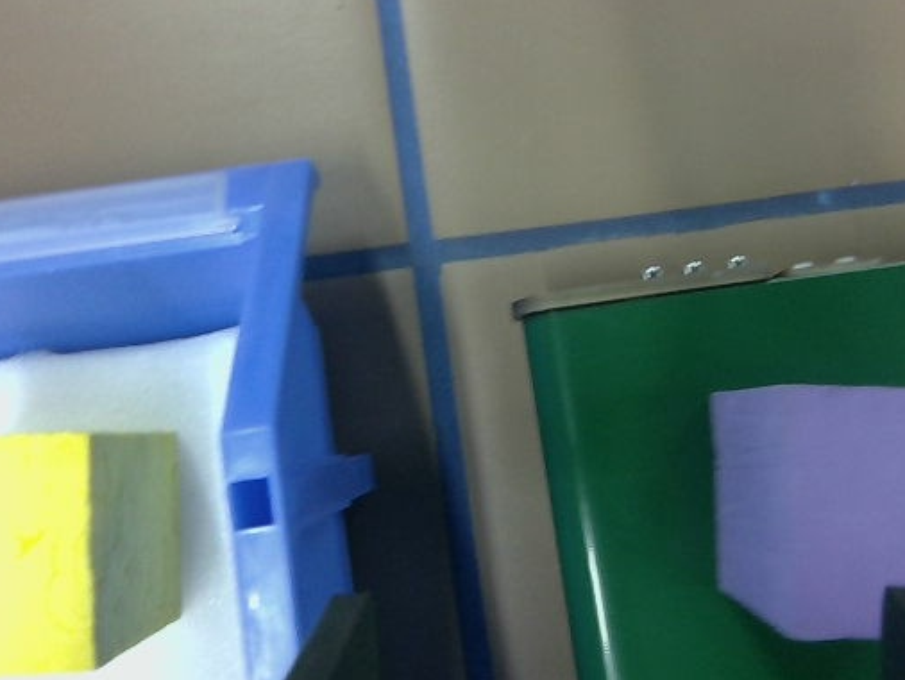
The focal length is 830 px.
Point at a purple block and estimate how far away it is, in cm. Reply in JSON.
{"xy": [857, 491], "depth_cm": 23.1}
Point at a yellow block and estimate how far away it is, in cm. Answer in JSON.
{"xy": [77, 507], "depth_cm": 21.7}
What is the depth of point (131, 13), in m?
0.334
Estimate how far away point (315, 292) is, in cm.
32.4
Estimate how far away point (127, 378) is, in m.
0.284
